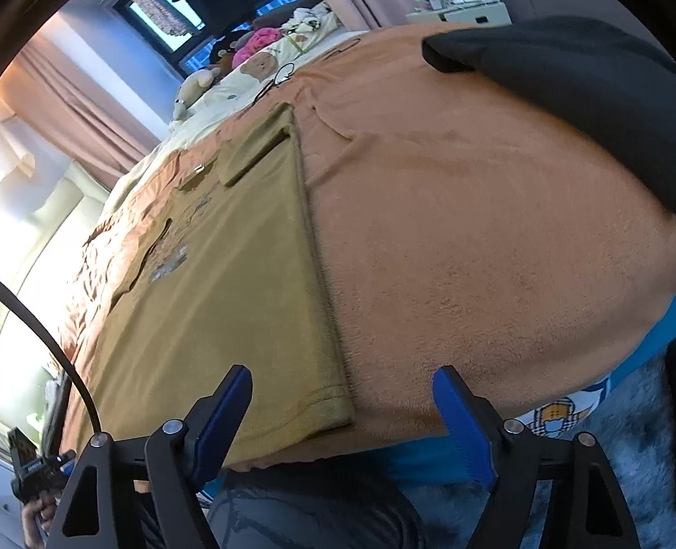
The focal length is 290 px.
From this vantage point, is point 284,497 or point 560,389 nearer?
point 560,389

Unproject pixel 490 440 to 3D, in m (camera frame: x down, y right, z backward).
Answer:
(0.044, 0.041, -0.061)

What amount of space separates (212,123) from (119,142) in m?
0.780

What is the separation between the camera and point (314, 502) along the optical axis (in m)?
0.156

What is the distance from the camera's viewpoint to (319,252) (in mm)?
204

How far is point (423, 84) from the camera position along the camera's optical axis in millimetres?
272

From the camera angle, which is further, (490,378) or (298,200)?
(298,200)

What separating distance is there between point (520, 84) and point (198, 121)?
1366mm

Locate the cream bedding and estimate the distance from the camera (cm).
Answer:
(263, 70), 127.5 cm

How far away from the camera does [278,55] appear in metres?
1.243

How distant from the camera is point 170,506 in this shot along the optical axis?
40 millimetres

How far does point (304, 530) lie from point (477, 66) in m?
0.396

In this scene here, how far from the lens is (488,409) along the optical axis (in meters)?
0.075

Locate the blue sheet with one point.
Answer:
[559,411]

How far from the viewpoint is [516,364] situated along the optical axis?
0.354ft

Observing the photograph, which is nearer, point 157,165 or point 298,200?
point 298,200

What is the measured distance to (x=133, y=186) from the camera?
3.488 ft

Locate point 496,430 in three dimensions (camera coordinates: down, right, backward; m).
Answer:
(0.043, 0.044, -0.064)

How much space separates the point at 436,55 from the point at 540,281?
284mm
